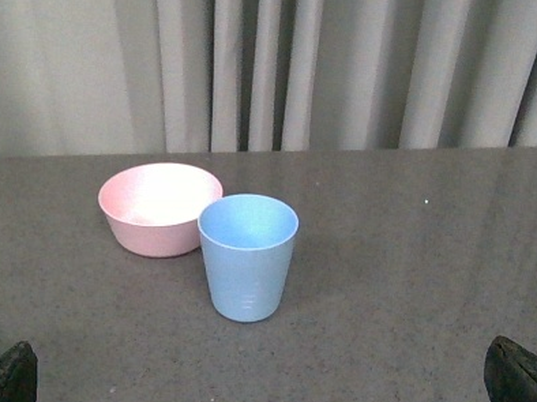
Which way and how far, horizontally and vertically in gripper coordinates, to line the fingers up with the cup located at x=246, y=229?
Right: 1.7 centimeters, down: 15.6 centimeters

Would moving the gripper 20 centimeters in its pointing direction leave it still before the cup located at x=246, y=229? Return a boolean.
True

